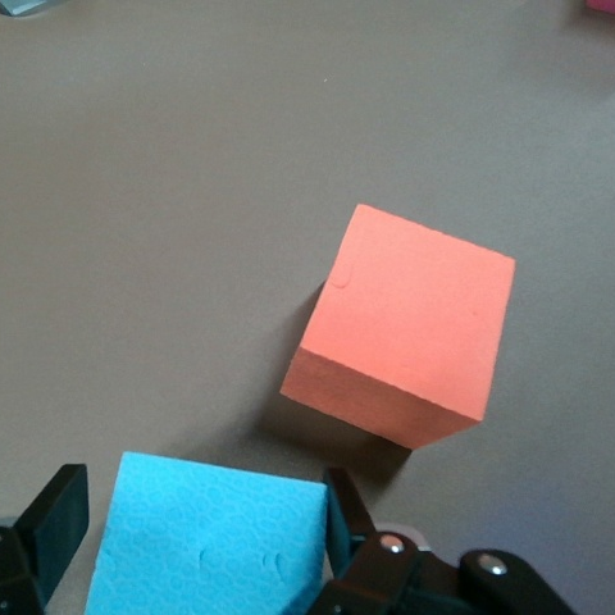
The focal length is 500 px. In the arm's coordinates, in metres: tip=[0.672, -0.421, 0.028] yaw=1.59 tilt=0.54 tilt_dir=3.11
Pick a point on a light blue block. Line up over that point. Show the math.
Light blue block: pixel (204, 538)
Where the gripper would land: (204, 501)
Error right in the image ≈ 0.001 m
Error up in the image ≈ -0.013 m
Image right, in the arm's axes = (cos(yaw), sin(yaw)) = (cos(1.59), sin(1.59)) = (-0.019, 1.000)
Image up, in the arm's axes = (-sin(yaw), cos(yaw)) = (-1.000, -0.019)
Move = error right × image right + error up × image up = 0.001 × (-0.019, 1.000) + (-0.013) × (-1.000, -0.019) = (0.013, 0.001) m
Target = tip + move = (0.672, -0.421) + (0.013, 0.001) = (0.685, -0.420) m
Length of the move = √(0.013² + 0.001²) = 0.013 m
Lined up to begin with (within 0.02 m)? 0.013 < 0.02, so yes
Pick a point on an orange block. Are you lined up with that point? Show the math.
Orange block: pixel (395, 358)
Where the gripper would land: (204, 501)
Error right in the image ≈ 0.061 m
Error up in the image ≈ 0.039 m
Image right, in the arm's axes = (cos(yaw), sin(yaw)) = (cos(1.59), sin(1.59)) = (-0.019, 1.000)
Image up, in the arm's axes = (-sin(yaw), cos(yaw)) = (-1.000, -0.019)
Move = error right × image right + error up × image up = 0.061 × (-0.019, 1.000) + 0.039 × (-1.000, -0.019) = (-0.040, 0.060) m
Target = tip + move = (0.672, -0.421) + (-0.040, 0.060) = (0.632, -0.361) m
Length of the move = √((-0.040)² + 0.060²) = 0.072 m
Lined up (within 0.02 m)? 0.072 ≥ 0.02, so no
